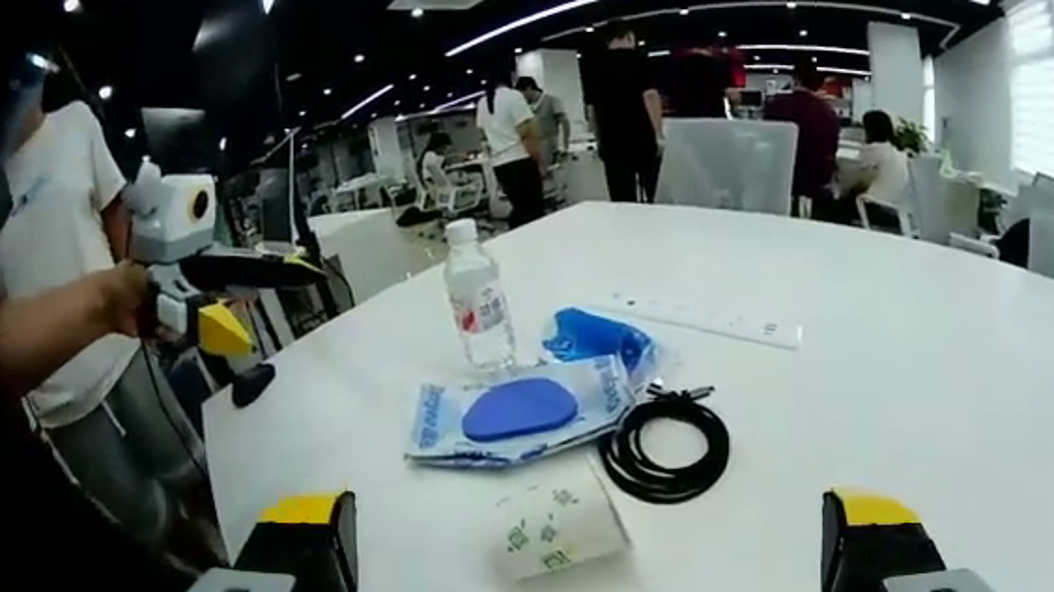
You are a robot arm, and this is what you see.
estimated width of the bottle: 57 millimetres
larger camera distance the paper cup or the bottle: the bottle
camera range to the white power strip: 472 millimetres
